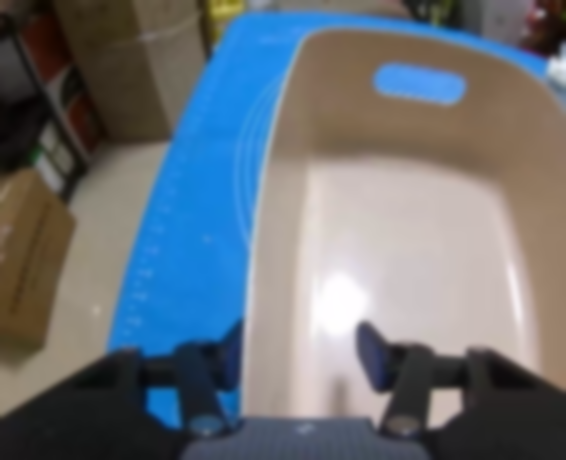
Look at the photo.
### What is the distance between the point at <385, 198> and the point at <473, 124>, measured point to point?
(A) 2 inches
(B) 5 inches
B

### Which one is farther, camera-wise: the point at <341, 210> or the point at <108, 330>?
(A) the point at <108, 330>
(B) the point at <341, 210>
A

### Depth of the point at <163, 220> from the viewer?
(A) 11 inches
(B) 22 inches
A

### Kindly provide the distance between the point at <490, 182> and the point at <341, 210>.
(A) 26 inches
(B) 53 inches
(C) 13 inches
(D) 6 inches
D

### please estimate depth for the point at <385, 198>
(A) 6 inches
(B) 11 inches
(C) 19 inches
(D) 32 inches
B

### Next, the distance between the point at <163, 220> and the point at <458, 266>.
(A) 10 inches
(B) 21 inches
A

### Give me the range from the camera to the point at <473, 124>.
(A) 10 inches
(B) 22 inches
A

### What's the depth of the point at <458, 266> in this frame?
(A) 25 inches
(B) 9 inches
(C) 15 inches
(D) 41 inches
B

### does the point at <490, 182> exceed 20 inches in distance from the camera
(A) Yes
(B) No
B

